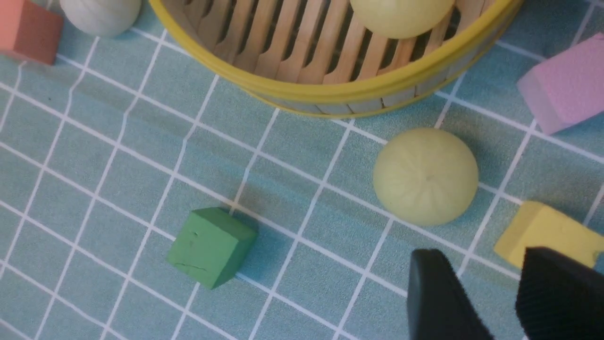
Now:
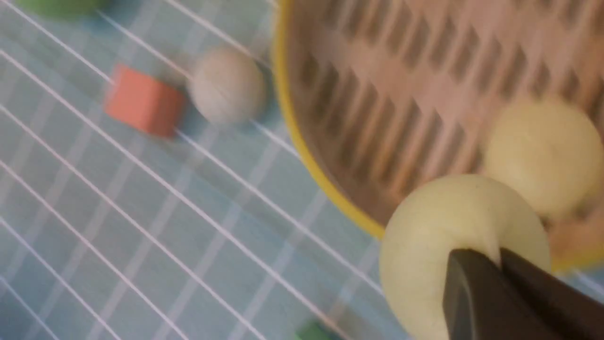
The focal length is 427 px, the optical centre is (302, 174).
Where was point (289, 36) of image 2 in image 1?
out of view
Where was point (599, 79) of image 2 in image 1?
out of view
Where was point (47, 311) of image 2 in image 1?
out of view
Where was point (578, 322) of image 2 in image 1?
on the gripper
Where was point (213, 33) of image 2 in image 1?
out of view
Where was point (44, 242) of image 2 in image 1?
out of view
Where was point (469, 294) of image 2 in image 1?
on the gripper
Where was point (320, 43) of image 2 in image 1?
out of view
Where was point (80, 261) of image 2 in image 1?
out of view
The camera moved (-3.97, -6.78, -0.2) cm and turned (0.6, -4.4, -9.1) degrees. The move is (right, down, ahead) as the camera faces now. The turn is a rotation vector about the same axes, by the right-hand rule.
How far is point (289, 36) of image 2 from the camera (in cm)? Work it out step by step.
Match in image 1: out of view, so can't triangulate
Depth ≈ 25.2 cm
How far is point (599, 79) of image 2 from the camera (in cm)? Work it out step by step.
Match in image 1: out of view, so can't triangulate
Depth ≈ 22.4 cm
